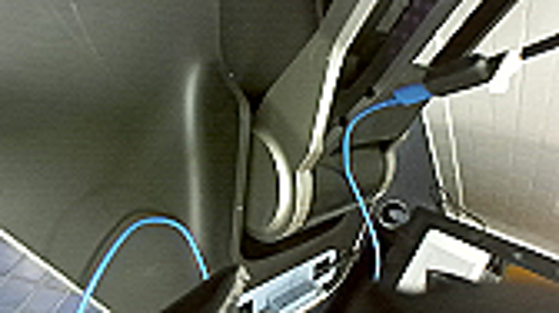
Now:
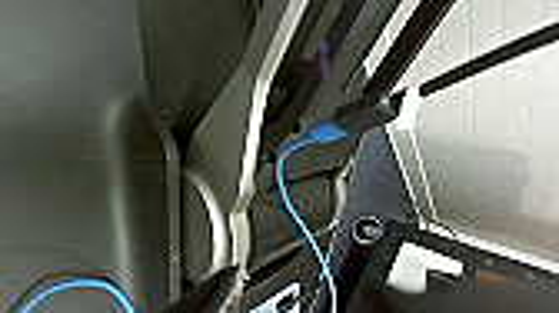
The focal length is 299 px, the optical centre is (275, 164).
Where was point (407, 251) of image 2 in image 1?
[432, 237]
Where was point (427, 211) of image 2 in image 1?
[456, 201]
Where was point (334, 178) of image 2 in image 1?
[386, 150]
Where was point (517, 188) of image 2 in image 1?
[557, 184]
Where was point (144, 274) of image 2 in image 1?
[209, 221]
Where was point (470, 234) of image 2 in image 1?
[501, 230]
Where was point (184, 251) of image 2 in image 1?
[248, 202]
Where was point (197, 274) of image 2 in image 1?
[258, 224]
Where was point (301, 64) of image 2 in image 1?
[377, 35]
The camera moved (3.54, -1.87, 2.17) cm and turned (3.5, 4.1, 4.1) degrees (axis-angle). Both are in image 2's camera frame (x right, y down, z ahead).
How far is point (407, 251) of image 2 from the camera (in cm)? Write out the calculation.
Same point in image 1: (432, 237)
Lens distortion: small
Corrected for the turn = (432, 237) rotated by (-3.5, -4.1, -4.1) degrees = (413, 243)
Parallax in y = 243 - 251 = -8 px, too small to triangulate
Depth by eye ≈ 113.7 cm
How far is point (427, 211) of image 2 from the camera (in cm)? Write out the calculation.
Same point in image 1: (456, 201)
Lens distortion: small
Corrected for the turn = (456, 201) rotated by (-3.5, -4.1, -4.1) degrees = (432, 206)
Parallax in x = 432 - 427 = 5 px, too small to triangulate
Depth by eye ≈ 184.2 cm
